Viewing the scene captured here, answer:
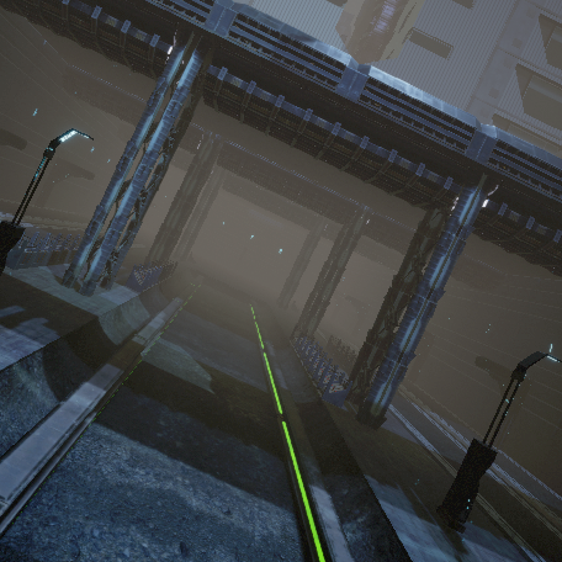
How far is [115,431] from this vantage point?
1038 centimetres

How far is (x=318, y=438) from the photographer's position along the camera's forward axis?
16.0 meters

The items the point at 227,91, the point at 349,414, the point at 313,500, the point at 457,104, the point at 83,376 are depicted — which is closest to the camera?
the point at 313,500

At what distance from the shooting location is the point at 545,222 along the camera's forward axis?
18177mm

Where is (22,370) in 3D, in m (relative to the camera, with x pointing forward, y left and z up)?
(9.26, 6.27, -2.14)

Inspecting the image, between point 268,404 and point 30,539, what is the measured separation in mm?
12011

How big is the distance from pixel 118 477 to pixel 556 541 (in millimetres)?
15797

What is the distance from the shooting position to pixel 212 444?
486 inches

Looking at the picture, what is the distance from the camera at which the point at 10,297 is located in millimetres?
12100

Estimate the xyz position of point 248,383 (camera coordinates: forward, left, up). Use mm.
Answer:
(19344, 1652, -4809)

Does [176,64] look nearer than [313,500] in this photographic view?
No

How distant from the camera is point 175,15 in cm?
1463

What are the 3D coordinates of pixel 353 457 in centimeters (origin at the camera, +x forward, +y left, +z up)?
(1398, -229, -574)

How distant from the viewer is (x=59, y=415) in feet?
28.1

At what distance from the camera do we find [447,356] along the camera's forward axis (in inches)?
1455

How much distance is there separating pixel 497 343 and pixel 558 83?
31.8 meters

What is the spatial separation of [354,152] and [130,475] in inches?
564

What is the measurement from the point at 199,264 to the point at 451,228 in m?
40.3

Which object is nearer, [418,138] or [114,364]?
[114,364]

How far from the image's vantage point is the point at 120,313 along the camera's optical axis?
681 inches

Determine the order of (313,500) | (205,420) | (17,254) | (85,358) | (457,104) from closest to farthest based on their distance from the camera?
(313,500), (85,358), (205,420), (17,254), (457,104)

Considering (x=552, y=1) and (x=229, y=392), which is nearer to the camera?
(x=229, y=392)

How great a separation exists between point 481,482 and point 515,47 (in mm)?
44999
